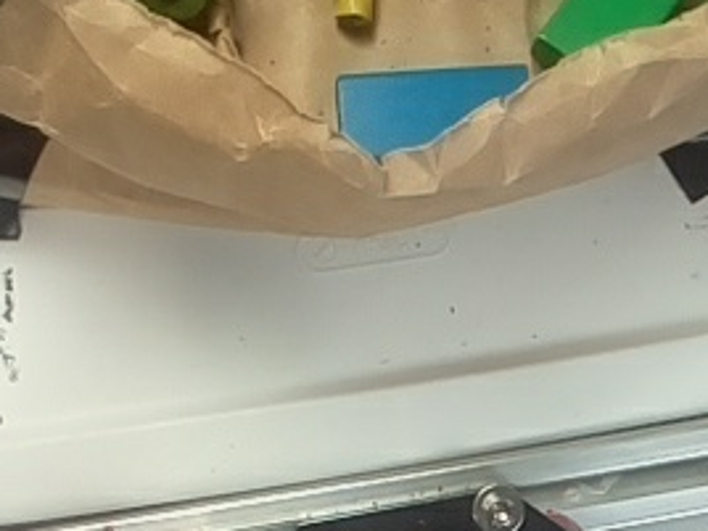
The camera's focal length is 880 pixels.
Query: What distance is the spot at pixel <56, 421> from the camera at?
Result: 30.0 cm
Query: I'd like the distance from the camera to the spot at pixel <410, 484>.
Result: 30.1 cm
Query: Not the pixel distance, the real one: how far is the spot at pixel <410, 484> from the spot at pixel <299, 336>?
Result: 6.5 cm
